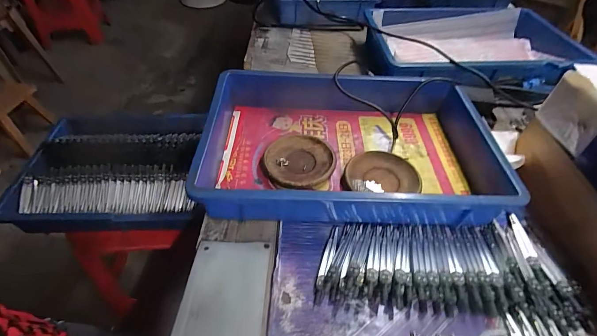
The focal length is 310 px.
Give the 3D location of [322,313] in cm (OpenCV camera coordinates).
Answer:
(2.8, 17.0, 36.8)

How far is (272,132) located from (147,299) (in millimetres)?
774

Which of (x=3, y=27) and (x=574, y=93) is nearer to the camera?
(x=574, y=93)

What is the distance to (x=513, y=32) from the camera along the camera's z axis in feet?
2.592

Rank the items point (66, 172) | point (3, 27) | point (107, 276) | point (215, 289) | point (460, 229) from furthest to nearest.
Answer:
point (3, 27) > point (107, 276) > point (66, 172) > point (460, 229) > point (215, 289)

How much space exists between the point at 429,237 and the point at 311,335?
0.673ft

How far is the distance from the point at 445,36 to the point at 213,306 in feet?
2.707

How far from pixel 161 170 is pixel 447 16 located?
30.06 inches

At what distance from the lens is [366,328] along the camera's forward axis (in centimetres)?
35.9

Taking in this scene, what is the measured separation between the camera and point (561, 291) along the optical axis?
37.1cm

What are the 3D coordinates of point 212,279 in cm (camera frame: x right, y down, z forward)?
(-10.4, 13.4, 37.9)

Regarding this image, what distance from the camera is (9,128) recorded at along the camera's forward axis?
4.049ft

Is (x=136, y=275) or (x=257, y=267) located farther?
(x=136, y=275)

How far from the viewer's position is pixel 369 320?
36.5 cm

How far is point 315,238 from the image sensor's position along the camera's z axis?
0.432 meters

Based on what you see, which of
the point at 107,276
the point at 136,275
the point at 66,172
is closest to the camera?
the point at 66,172

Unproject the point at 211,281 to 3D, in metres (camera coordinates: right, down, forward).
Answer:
(-0.104, 0.137, 0.377)

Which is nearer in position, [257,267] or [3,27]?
[257,267]

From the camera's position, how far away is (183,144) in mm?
676

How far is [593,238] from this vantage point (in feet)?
1.250

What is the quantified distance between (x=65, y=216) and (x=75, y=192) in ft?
0.231

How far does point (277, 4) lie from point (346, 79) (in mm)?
383

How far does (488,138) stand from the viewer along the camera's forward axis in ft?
1.560
